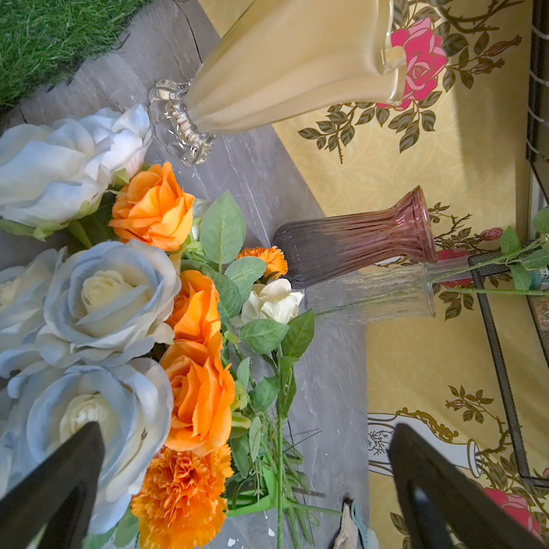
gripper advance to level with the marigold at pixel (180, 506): 5.0 cm
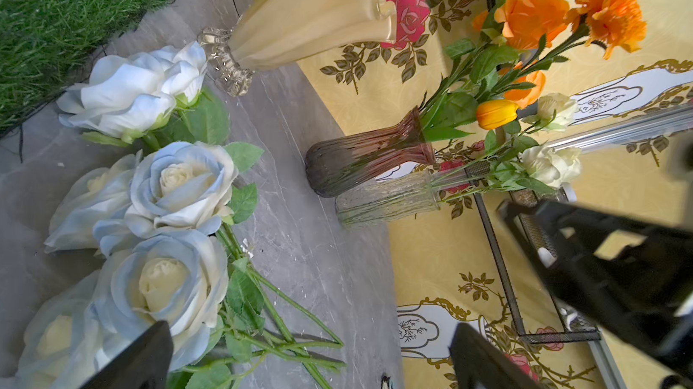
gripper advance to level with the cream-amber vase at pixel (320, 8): 27.5 cm
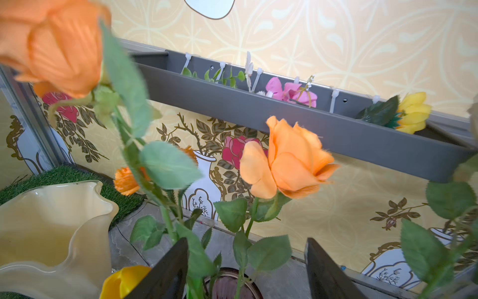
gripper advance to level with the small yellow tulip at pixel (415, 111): 12.1 cm
